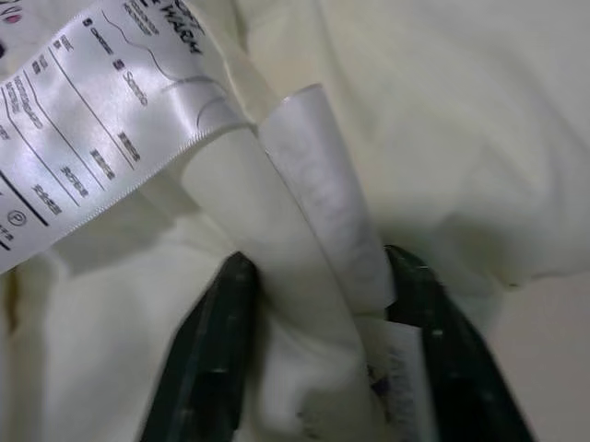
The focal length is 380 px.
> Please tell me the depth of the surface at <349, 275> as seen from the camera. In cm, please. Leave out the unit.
8.5
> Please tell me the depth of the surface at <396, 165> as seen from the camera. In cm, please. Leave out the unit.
10.9
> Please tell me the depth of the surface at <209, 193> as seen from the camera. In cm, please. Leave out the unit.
8.2
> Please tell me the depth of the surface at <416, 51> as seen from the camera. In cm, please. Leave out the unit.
11.2
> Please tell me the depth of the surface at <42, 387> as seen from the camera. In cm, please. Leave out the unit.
9.7
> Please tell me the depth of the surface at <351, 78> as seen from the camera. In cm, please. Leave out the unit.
12.0
